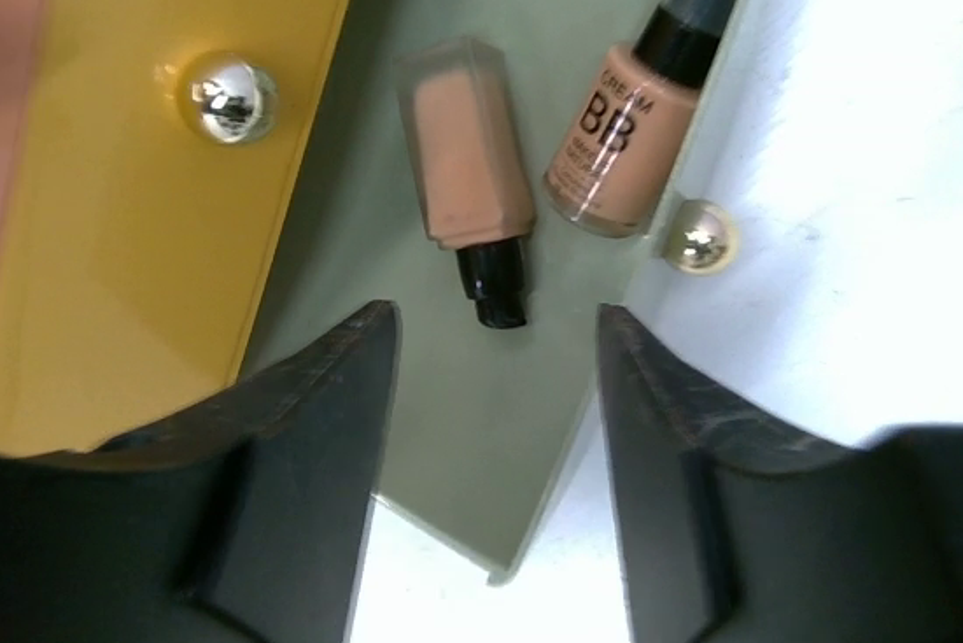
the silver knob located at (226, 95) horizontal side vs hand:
left
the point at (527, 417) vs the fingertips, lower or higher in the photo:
lower
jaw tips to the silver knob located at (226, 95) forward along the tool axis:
4.4 centimetres
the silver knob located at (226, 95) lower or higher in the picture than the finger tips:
higher
